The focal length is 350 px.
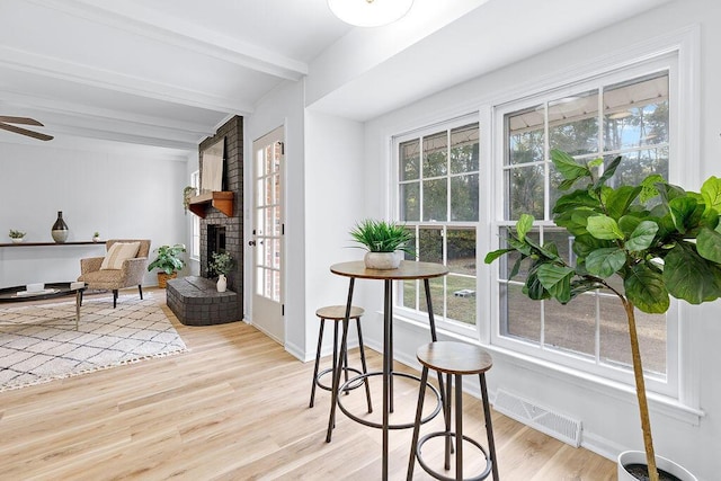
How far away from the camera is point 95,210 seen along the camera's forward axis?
6.37 meters

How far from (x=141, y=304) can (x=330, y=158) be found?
3946 millimetres

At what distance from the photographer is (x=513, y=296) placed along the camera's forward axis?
7.57ft

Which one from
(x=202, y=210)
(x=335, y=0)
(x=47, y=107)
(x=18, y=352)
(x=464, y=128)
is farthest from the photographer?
(x=202, y=210)

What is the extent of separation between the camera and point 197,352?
3.27m

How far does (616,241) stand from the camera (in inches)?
49.6

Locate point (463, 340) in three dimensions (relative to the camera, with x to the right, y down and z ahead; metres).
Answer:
(0.73, 0.71, 2.49)

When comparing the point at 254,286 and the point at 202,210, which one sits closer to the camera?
the point at 254,286

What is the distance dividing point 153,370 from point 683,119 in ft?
12.3

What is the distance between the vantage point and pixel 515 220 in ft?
7.46

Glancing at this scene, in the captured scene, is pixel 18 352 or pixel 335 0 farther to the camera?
pixel 18 352

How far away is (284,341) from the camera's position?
11.1 feet

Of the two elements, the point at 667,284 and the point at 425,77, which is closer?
the point at 667,284

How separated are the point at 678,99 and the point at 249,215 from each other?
12.5ft

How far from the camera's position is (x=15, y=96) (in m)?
3.63

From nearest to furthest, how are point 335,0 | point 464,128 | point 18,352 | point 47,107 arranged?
1. point 335,0
2. point 464,128
3. point 18,352
4. point 47,107

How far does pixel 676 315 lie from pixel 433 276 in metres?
1.10

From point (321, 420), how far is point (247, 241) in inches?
104

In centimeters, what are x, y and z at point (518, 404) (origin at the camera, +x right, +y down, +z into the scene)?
(97, 101, 214)

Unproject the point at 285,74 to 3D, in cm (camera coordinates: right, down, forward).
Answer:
(-65, -143, 303)

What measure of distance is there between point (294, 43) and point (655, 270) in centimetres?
264

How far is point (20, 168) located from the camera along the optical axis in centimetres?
575

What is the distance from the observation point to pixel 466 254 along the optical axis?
2.55 metres
